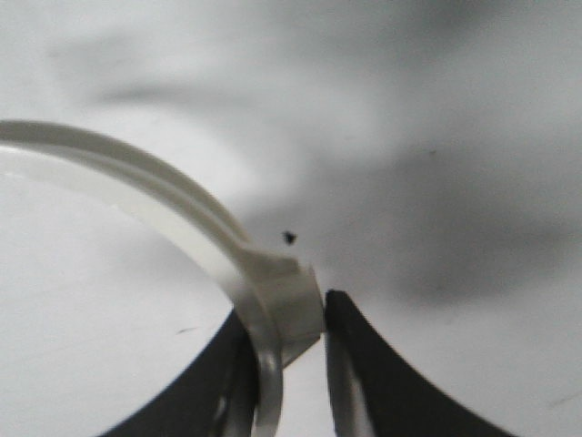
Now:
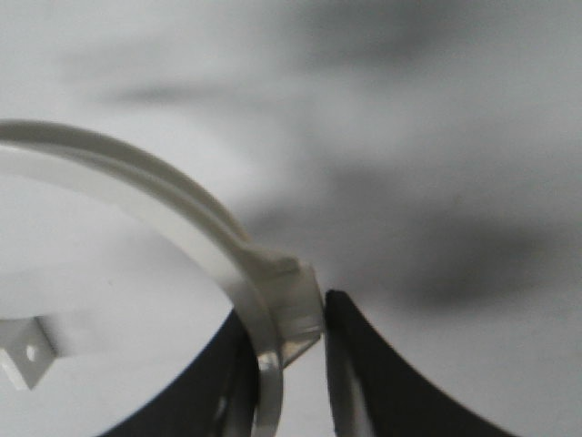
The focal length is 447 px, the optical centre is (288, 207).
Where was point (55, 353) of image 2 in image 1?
out of view
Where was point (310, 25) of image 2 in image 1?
out of view
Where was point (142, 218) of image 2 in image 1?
moved
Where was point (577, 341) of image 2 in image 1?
out of view
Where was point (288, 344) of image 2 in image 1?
moved
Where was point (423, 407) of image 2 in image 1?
on the gripper
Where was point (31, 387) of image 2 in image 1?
out of view
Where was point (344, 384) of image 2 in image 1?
on the gripper
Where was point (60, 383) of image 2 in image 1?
out of view
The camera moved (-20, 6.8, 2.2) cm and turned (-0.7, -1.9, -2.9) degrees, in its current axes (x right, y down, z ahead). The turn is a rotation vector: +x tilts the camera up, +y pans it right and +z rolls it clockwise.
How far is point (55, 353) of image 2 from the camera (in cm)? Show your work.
Same point in image 1: out of view, so can't triangulate
Estimated depth: about 18.9 cm
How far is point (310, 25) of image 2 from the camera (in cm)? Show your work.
Same point in image 1: out of view, so can't triangulate
Estimated depth: about 14.9 cm
